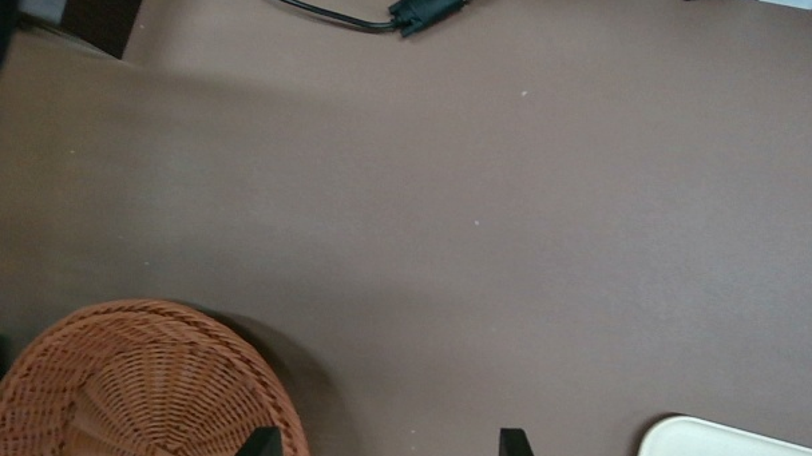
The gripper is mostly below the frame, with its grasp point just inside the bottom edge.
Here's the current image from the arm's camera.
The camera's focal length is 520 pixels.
Question: Along the approach direction, how far is the basket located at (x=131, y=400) past the fingertips? Use a full sentence.
Answer: The forward offset of the basket from the gripper's fingertips along the gripper's pointing direction is 27.8 cm.

Question: Sideways adjustment for the basket? Use a full sentence.
Answer: The side offset from the fingertips to the basket works out to 25.0 cm left.

